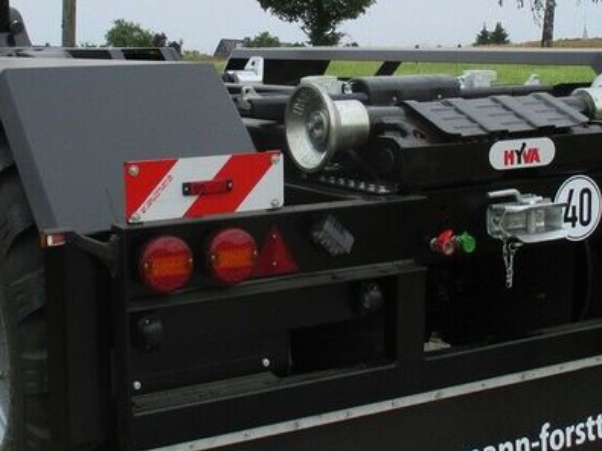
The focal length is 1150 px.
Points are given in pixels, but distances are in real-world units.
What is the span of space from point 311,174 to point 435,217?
423 mm

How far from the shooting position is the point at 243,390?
102 inches

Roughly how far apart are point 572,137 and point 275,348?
1.01 m

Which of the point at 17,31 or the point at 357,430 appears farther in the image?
the point at 17,31

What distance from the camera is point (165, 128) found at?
273 cm

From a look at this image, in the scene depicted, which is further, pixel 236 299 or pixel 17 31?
pixel 17 31

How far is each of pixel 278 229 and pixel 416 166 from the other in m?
0.40

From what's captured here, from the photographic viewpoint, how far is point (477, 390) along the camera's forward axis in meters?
2.93

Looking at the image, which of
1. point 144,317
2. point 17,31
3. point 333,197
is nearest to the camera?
point 144,317

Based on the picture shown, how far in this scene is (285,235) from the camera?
2625 millimetres

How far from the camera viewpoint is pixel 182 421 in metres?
2.51

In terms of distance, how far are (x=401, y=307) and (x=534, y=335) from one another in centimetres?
48

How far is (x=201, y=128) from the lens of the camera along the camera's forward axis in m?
2.75

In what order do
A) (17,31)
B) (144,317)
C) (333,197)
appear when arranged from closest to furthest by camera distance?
(144,317), (333,197), (17,31)

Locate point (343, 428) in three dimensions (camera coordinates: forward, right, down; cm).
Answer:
(275, 10, 48)

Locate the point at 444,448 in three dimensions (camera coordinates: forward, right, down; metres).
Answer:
(2.90, 0.36, 0.55)

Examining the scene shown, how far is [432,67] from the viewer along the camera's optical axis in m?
6.27

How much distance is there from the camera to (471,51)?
465cm

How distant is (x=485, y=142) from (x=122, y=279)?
3.30 ft

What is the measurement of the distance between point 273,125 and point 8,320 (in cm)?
132

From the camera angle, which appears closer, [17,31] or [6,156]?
[6,156]

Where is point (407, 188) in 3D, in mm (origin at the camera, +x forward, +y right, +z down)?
(2814, 260, -92)

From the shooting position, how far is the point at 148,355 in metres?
2.49
